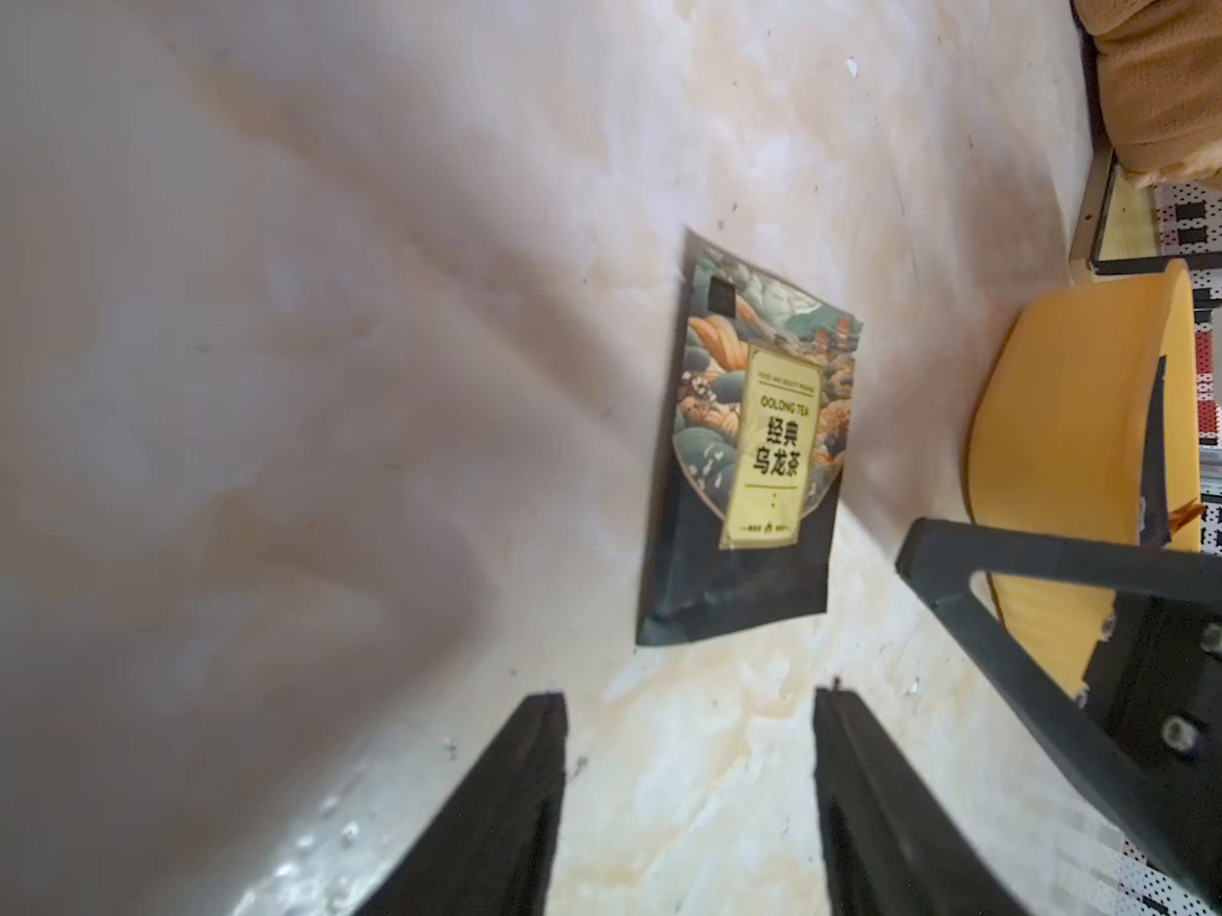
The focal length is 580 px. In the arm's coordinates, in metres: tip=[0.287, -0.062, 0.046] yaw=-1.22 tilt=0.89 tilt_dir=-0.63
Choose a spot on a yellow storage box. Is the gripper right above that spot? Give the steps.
Yellow storage box: pixel (1049, 421)
Spot straight below the gripper: (561, 650)
Gap right in the image ≈ 0.207 m
Gap up in the image ≈ 0.037 m
Image right, in the arm's axes = (cos(yaw), sin(yaw)) = (cos(-1.22), sin(-1.22)) = (0.344, -0.939)
Image up, in the arm's axes = (-sin(yaw), cos(yaw)) = (0.939, 0.344)
Move = gap right × image right + gap up × image up = 0.207 × (0.344, -0.939) + 0.037 × (0.939, 0.344) = (0.106, -0.182) m
New position = tip + move = (0.287, -0.062) + (0.106, -0.182) = (0.393, -0.244) m
Distance to move = √(0.106² + (-0.182)²) = 0.211 m
Lined up (within 0.02 m)? 0.211 ≥ 0.02, so no
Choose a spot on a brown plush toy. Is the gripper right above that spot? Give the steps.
Brown plush toy: pixel (1207, 39)
Spot straight below the gripper: (561, 650)
Gap right in the image ≈ 0.351 m
Gap up in the image ≈ 0.223 m
Image right, in the arm's axes = (cos(yaw), sin(yaw)) = (cos(-1.22), sin(-1.22)) = (0.344, -0.939)
Image up, in the arm's axes = (-sin(yaw), cos(yaw)) = (0.939, 0.344)
Move = gap right × image right + gap up × image up = 0.351 × (0.344, -0.939) + 0.223 × (0.939, 0.344) = (0.330, -0.253) m
New position = tip + move = (0.287, -0.062) + (0.330, -0.253) = (0.617, -0.315) m
Distance to move = √(0.330² + (-0.253)²) = 0.416 m
Lined up (within 0.02 m)? 0.416 ≥ 0.02, so no
